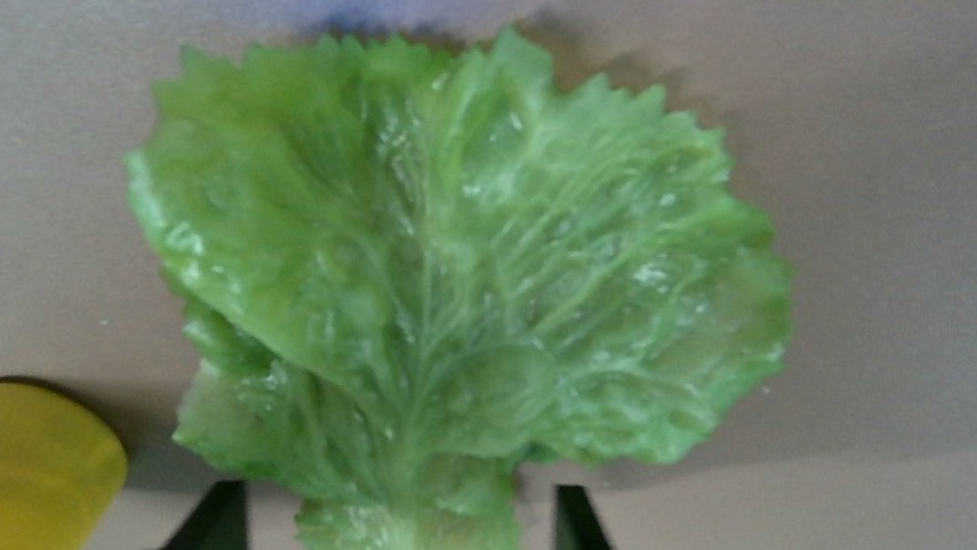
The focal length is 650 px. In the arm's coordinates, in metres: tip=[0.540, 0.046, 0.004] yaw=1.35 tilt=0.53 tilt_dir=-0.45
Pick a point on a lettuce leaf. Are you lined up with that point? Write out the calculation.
Lettuce leaf: pixel (444, 322)
Where the gripper would land: (405, 509)
Gap right in the image ≈ 0.012 m
Gap up in the image ≈ 0.071 m
Image right, in the arm's axes = (cos(yaw), sin(yaw)) = (cos(1.35), sin(1.35)) = (0.219, 0.976)
Image up, in the arm's axes = (-sin(yaw), cos(yaw)) = (-0.976, 0.219)
Move = gap right × image right + gap up × image up = 0.012 × (0.219, 0.976) + 0.071 × (-0.976, 0.219) = (-0.067, 0.027) m
Target = tip + move = (0.540, 0.046) + (-0.067, 0.027) = (0.473, 0.073) m
Length of the move = √((-0.067)² + 0.027²) = 0.072 m
Lined up (within 0.02 m)? 0.072 ≥ 0.02, so no
